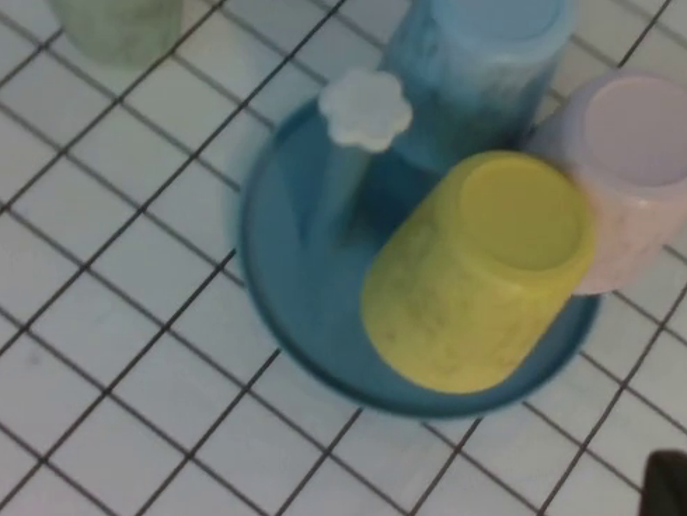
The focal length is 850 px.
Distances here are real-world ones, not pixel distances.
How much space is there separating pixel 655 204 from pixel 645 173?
12mm

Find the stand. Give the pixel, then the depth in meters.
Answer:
(288, 260), 0.424 meters

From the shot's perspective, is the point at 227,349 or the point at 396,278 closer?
the point at 396,278

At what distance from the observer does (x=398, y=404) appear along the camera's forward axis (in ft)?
1.334

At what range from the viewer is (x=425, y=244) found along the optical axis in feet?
0.976

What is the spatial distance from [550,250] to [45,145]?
10.53 inches

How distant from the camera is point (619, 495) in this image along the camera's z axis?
0.407m

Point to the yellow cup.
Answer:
(481, 274)

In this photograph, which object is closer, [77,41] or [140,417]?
[140,417]

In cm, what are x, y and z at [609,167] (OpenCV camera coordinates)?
(9.8, -3.3, 31.4)

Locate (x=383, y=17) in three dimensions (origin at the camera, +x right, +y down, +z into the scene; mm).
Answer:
(23, -135, 485)

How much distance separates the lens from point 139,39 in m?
0.422

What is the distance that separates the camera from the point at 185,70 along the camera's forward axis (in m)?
0.455

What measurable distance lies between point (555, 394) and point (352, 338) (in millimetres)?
106

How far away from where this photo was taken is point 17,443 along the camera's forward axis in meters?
0.382

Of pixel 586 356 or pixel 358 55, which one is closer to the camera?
pixel 586 356

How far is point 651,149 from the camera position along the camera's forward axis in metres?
0.317

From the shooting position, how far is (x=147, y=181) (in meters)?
0.430

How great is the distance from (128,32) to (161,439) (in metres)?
0.191
